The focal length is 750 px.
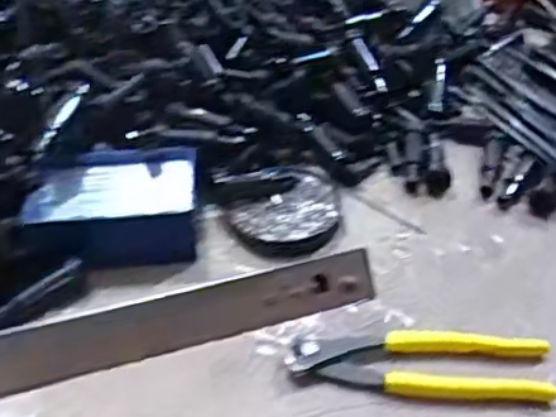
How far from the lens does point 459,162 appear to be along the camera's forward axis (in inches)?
24.35

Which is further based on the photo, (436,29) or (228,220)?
(436,29)

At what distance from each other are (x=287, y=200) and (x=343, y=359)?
157mm

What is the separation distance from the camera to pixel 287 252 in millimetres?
553

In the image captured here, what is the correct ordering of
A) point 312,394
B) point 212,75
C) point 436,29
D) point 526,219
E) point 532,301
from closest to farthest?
point 312,394
point 532,301
point 526,219
point 212,75
point 436,29

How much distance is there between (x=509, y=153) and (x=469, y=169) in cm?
4.6

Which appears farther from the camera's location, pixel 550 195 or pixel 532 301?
pixel 550 195

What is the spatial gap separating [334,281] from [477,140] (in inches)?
8.26

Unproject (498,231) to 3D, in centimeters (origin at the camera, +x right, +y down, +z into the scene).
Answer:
(17.4, 1.8, 57.1)

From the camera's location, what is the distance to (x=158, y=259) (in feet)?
1.769

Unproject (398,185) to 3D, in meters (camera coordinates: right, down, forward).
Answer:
(0.099, -0.019, 0.605)

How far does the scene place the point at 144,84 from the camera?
596 millimetres

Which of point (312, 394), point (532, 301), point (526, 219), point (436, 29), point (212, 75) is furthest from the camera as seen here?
point (436, 29)

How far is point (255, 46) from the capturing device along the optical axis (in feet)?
2.193

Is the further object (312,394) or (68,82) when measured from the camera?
(68,82)

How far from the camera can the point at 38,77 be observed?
0.579m

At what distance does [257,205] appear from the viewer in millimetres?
579

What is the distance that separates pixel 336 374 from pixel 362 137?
24.0cm

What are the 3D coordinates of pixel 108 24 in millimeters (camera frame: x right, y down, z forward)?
(-131, -144, 619)

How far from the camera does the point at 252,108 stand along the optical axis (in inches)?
23.86

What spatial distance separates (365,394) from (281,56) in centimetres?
32.2

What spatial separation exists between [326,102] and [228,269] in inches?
7.47

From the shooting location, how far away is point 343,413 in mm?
439
